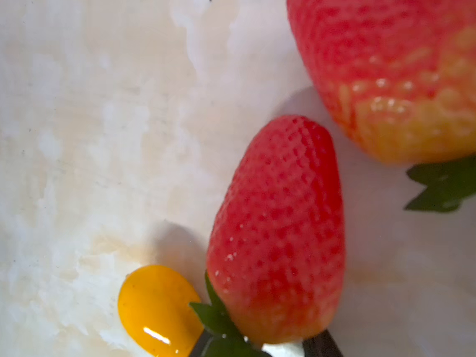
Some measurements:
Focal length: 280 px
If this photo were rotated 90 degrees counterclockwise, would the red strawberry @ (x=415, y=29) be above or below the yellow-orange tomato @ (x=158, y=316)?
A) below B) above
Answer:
B)
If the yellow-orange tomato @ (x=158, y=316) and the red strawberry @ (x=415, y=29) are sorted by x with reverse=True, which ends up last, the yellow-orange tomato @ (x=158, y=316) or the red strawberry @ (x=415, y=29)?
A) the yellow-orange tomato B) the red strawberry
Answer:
A)
